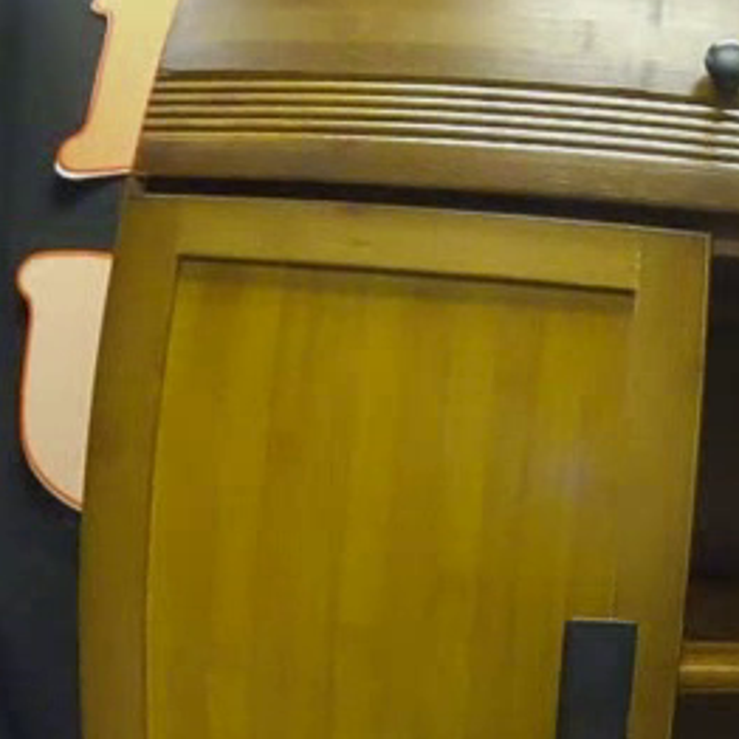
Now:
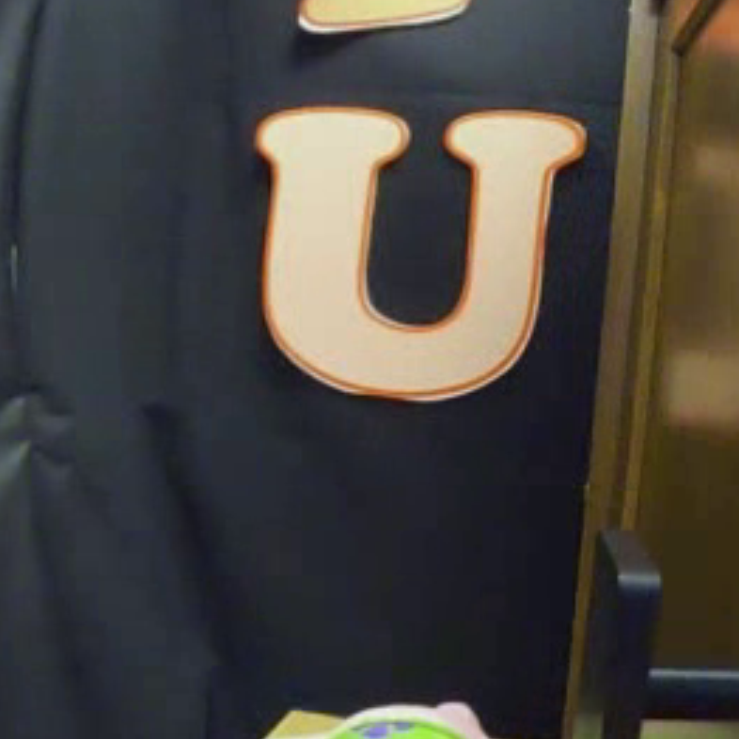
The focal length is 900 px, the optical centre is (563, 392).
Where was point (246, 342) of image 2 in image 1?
[11, 466]
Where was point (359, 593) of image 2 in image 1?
hidden
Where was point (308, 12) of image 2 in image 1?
[64, 158]
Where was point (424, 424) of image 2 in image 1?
hidden
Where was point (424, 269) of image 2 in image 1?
hidden
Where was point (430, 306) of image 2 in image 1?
hidden
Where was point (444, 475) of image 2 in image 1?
hidden
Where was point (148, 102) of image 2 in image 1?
out of view
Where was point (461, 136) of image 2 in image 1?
hidden
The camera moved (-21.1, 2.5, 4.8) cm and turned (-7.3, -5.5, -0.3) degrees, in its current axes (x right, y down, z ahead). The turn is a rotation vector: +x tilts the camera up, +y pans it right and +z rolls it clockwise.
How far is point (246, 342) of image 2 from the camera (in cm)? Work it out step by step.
Match in image 1: (11, 466)
Lens distortion: too large to triangulate
Depth ≈ 90.7 cm
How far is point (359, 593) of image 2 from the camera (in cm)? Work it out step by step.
Match in image 1: hidden, so can't triangulate
Depth ≈ 94.0 cm
